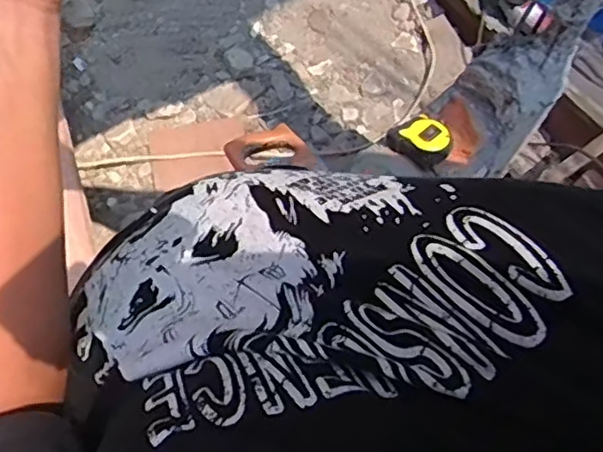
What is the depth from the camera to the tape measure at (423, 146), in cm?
106.6
